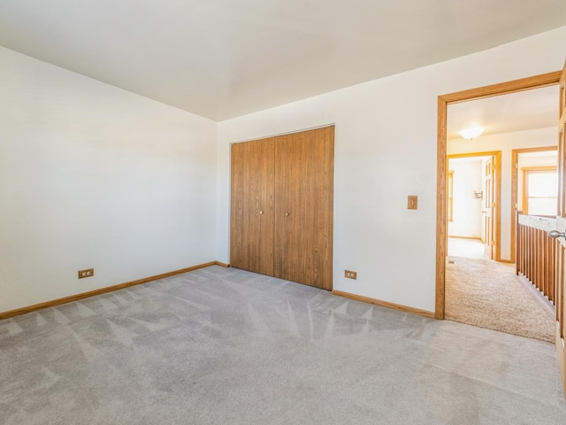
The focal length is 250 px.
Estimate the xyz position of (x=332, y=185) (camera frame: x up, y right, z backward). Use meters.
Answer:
(0.32, 0.59, -3.02)

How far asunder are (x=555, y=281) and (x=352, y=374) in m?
1.77

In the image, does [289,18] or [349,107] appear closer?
[289,18]

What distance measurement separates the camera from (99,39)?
2.11 m

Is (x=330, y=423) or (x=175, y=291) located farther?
(x=175, y=291)

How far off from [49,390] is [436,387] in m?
2.25

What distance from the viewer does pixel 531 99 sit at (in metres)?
3.18

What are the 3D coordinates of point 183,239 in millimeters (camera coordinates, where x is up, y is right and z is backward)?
(-410, -1510, -3812)

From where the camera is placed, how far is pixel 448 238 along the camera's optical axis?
8.03 meters

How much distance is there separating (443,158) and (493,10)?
108cm

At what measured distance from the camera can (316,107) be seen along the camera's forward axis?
10.4 ft

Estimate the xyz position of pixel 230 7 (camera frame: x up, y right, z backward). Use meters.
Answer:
(1.42, -0.36, -1.74)

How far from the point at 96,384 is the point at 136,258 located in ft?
6.50

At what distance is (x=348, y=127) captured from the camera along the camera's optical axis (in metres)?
2.89

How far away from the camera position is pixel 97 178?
2.87 meters

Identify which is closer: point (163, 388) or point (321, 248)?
point (163, 388)

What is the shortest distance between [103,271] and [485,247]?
7.41 metres

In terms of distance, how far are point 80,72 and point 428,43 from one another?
341cm

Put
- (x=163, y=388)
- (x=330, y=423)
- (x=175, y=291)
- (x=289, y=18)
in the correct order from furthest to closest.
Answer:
(x=175, y=291), (x=289, y=18), (x=163, y=388), (x=330, y=423)

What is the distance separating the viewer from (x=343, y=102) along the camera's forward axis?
2943mm

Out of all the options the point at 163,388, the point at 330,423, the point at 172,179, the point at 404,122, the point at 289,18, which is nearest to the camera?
the point at 330,423

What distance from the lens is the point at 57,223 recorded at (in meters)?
2.60

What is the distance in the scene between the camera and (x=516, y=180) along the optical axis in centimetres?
463
